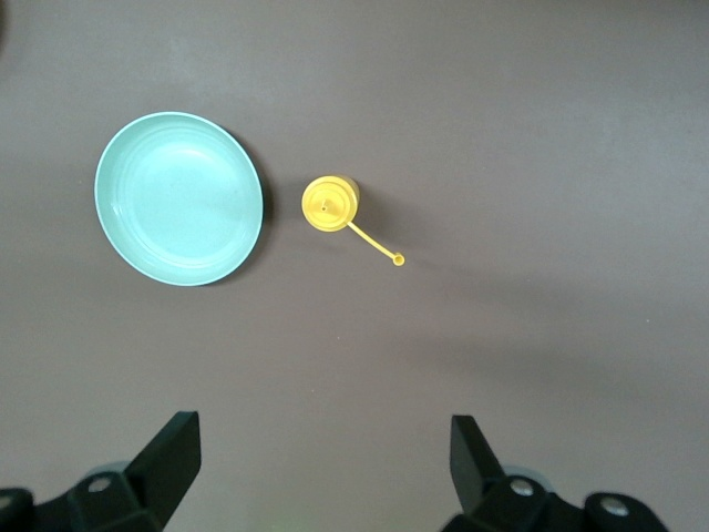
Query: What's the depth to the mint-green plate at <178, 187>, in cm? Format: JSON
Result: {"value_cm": 50.7}
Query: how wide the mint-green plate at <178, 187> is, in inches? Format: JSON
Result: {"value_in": 7.8}
